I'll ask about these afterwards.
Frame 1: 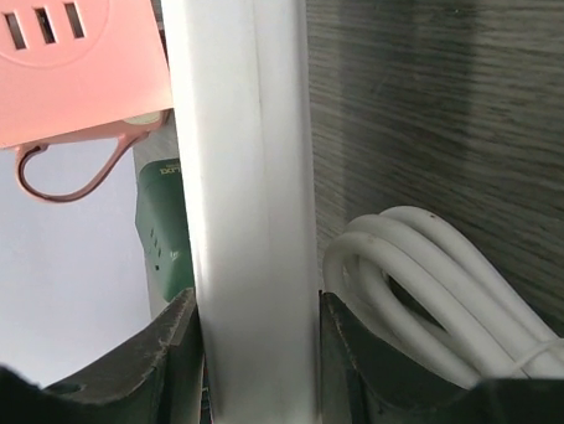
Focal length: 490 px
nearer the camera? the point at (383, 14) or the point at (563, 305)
The point at (563, 305), by the look of it.
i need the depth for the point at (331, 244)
0.158 meters.
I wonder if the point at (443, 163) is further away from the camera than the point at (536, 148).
Yes
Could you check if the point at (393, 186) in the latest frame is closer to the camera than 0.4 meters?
Yes
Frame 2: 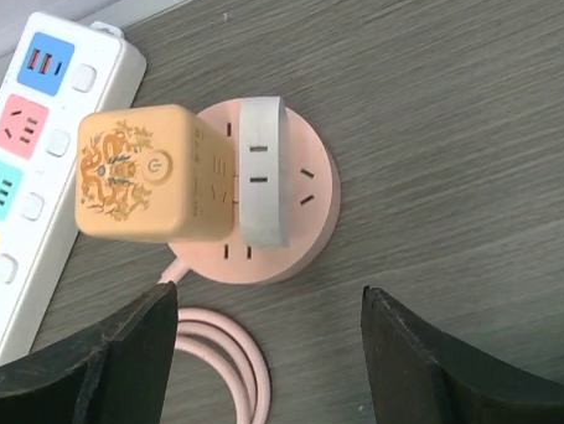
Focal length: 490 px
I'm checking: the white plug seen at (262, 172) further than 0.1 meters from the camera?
Yes
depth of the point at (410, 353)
Roughly 0.093 meters.
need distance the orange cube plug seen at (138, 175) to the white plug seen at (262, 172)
Best guess: 0.055 meters.
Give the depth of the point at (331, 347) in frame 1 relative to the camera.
Close to 0.109 meters.
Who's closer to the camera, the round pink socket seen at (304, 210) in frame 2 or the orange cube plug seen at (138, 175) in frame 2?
The orange cube plug.
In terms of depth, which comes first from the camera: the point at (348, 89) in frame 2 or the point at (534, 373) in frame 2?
The point at (534, 373) in frame 2 is closest.
